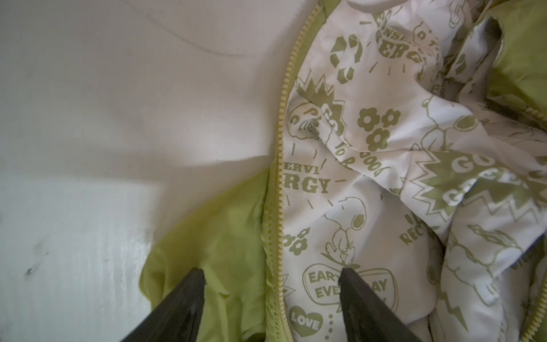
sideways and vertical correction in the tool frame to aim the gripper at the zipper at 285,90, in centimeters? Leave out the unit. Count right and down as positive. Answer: [1.0, -7.6]
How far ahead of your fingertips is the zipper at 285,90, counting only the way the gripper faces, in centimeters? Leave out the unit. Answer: 6.9
